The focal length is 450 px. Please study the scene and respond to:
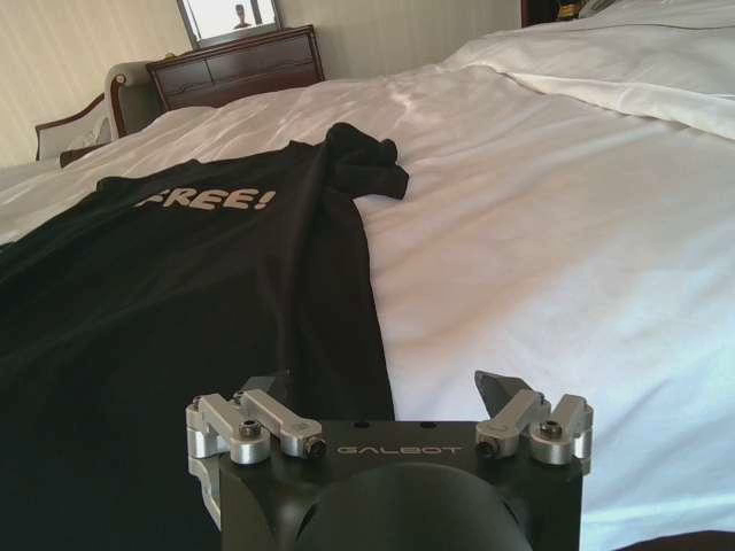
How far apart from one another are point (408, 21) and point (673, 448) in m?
3.615

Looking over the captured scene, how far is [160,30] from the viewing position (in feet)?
10.515

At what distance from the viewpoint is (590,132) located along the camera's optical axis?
0.502 meters

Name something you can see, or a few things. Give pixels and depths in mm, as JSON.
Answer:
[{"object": "shirt", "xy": [173, 276], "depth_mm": 399}]

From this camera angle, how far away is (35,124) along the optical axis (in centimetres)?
341.8

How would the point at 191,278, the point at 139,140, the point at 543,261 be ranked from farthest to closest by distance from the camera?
the point at 139,140 > the point at 191,278 > the point at 543,261

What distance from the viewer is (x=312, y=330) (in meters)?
0.319

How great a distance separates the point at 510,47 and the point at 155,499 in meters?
1.078

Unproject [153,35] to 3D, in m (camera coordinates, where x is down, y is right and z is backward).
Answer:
(-1.771, -1.512, -3.213)

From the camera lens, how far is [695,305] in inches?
10.97

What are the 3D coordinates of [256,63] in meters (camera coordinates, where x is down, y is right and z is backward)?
(-1.424, -0.697, -2.940)

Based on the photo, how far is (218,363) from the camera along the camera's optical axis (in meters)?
0.314

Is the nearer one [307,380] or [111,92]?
[307,380]

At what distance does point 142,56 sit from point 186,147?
2.968 meters

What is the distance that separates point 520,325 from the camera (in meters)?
0.296

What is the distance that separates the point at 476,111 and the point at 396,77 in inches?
38.88

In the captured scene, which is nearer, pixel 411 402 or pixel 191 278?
pixel 411 402

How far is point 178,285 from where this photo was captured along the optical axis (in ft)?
1.262
